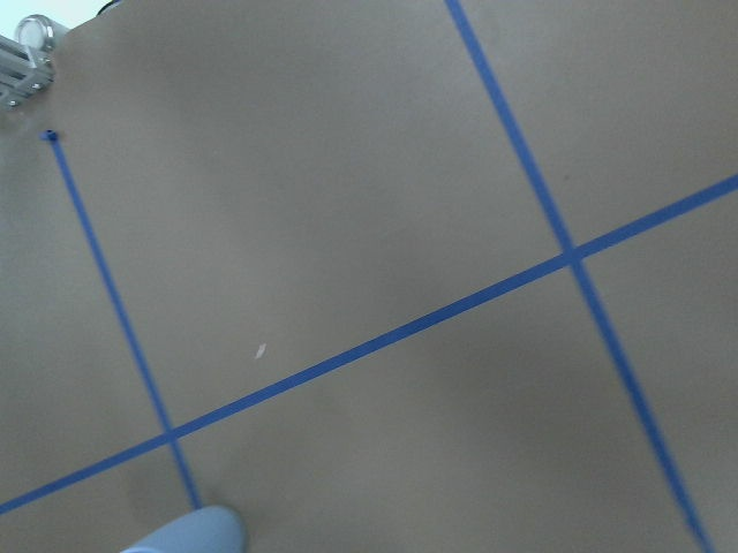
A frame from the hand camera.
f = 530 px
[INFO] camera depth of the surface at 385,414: 453 mm.
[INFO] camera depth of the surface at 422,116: 440 mm.
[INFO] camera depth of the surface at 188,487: 504 mm.
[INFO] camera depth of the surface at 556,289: 415 mm.
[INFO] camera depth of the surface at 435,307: 440 mm.
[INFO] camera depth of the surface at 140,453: 517 mm.
